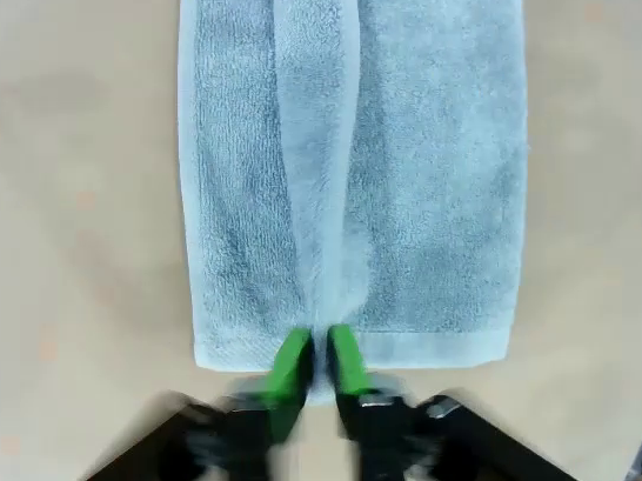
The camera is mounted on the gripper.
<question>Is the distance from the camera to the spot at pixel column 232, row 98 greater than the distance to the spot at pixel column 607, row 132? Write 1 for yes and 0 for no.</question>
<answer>0</answer>
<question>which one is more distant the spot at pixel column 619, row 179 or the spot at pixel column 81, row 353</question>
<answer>The spot at pixel column 619, row 179 is the farther one.</answer>
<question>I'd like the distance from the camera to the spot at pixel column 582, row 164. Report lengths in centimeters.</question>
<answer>Roughly 22.2 centimetres from the viewpoint.</answer>
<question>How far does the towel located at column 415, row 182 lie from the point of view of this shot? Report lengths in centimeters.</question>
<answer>It's roughly 20.2 centimetres from the lens.</answer>
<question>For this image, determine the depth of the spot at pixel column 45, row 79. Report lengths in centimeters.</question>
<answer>I'd say 16.2 centimetres.</answer>
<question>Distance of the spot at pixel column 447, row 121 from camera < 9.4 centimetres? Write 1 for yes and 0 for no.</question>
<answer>0</answer>
